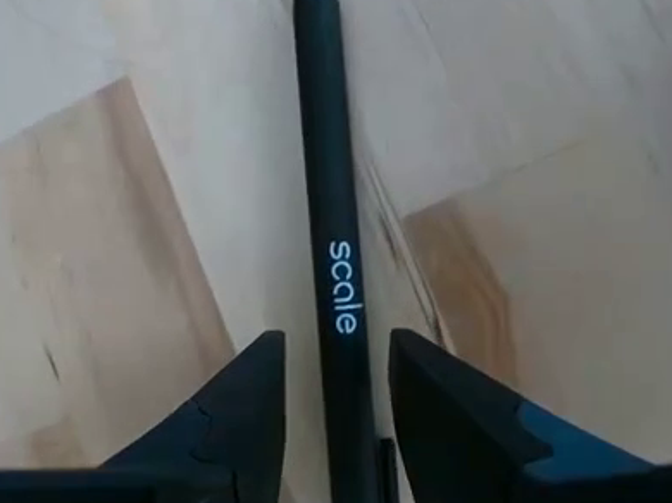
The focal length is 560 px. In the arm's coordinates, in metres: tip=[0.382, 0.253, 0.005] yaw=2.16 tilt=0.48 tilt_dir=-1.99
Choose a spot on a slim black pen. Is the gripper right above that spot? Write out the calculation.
Slim black pen: pixel (362, 457)
Going straight down, the gripper lands at: (346, 352)
Error right in the image ≈ 0.003 m
Error up in the image ≈ -0.021 m
Image right, in the arm's axes = (cos(yaw), sin(yaw)) = (cos(2.16), sin(2.16)) = (-0.556, 0.831)
Image up, in the arm's axes = (-sin(yaw), cos(yaw)) = (-0.831, -0.556)
Move = error right · image right + error up · image up = 0.003 · (-0.556, 0.831) + (-0.021) · (-0.831, -0.556) = (0.016, 0.014) m
Goal = tip + move = (0.382, 0.253) + (0.016, 0.014) = (0.398, 0.267) m
Length of the move = √(0.016² + 0.014²) = 0.021 m
Lined up (within 0.02 m)? 0.021 ≥ 0.02, so no
